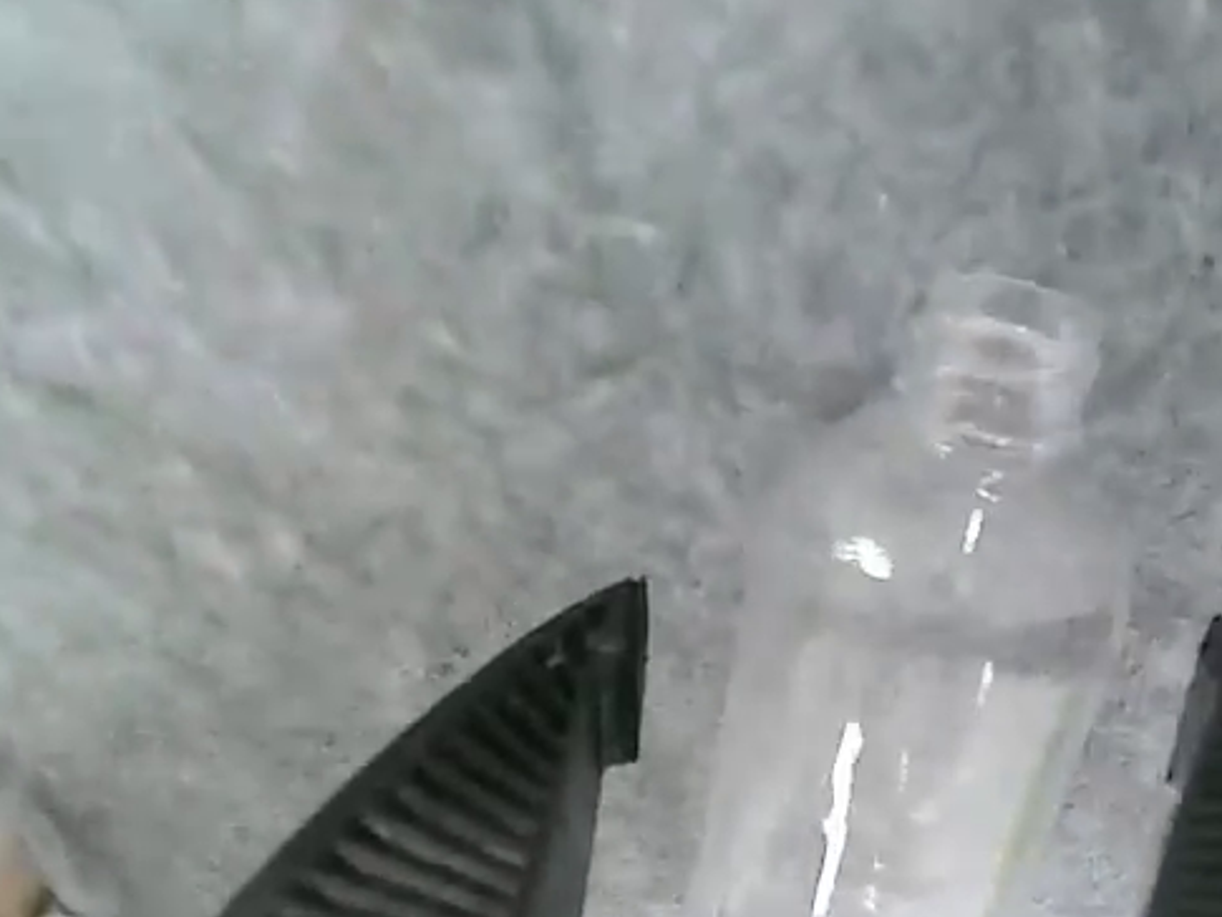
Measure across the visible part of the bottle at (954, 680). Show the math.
True size ≈ 5.1 cm
Edges: (737, 643), (1097, 705)
Apparent size = √((1097 − 737)² + (705 − 643)²) = 365 px
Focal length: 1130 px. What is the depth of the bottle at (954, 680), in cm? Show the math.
Depth = focal length × true size ÷ apparent size = 1130 × 5.1 ÷ 365 = 15.8 cm
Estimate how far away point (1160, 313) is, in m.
0.140
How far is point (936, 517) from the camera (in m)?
0.144
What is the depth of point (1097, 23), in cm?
12.7
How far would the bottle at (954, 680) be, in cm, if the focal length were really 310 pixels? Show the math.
Depth = focal length × true size ÷ apparent size = 310 × 5.1 ÷ 365 = 4.3 cm
